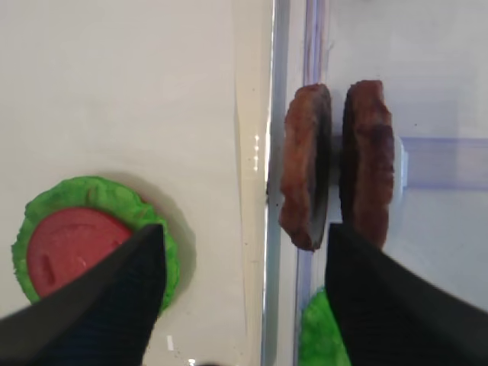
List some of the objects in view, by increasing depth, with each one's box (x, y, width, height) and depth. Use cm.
brown toy meat patty: [339, 81, 55, 168]; 16.1 cm
brown toy meat patty: [280, 84, 52, 167]; 16.8 cm
green toy lettuce: [298, 290, 53, 76]; 25.0 cm
red tomato slice: [27, 207, 104, 90]; 25.1 cm
green toy lettuce: [11, 176, 168, 135]; 25.4 cm

